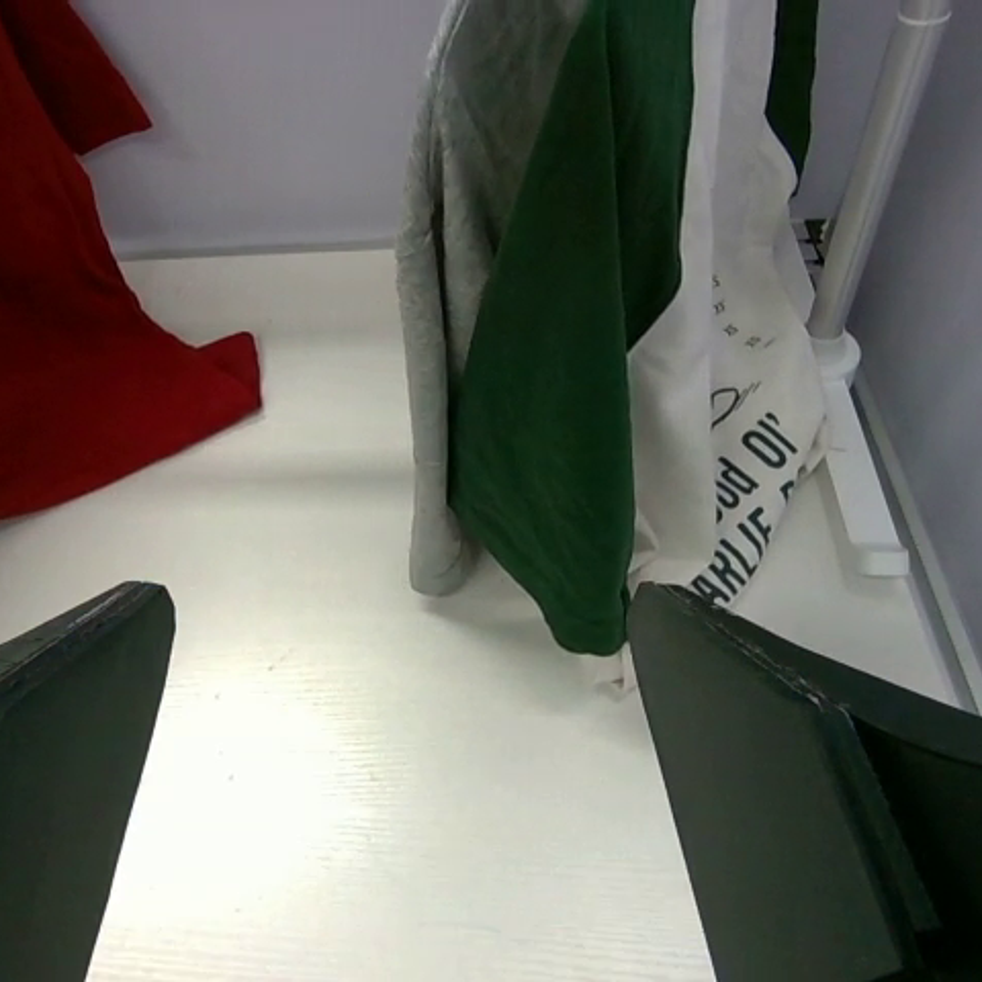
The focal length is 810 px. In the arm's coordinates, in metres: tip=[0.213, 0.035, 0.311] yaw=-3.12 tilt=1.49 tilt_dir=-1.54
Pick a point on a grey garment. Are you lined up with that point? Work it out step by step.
Grey garment: pixel (496, 56)
Where the gripper would land if lowered straight down: (462, 904)
Gap right in the image ≈ 0.032 m
Gap up in the image ≈ 0.192 m
Image right, in the arm's axes = (cos(yaw), sin(yaw)) = (cos(-3.12), sin(-3.12)) = (-1.000, -0.022)
Image up, in the arm's axes = (-sin(yaw), cos(yaw)) = (0.022, -1.000)
Move = gap right × image right + gap up × image up = 0.032 × (-1.000, -0.022) + 0.192 × (0.022, -1.000) = (-0.028, -0.193) m
Target = tip + move = (0.213, 0.035) + (-0.028, -0.193) = (0.185, -0.158) m
Length of the move = √((-0.028)² + (-0.193)²) = 0.195 m
Lined up (within 0.02 m)? 0.195 ≥ 0.02, so no
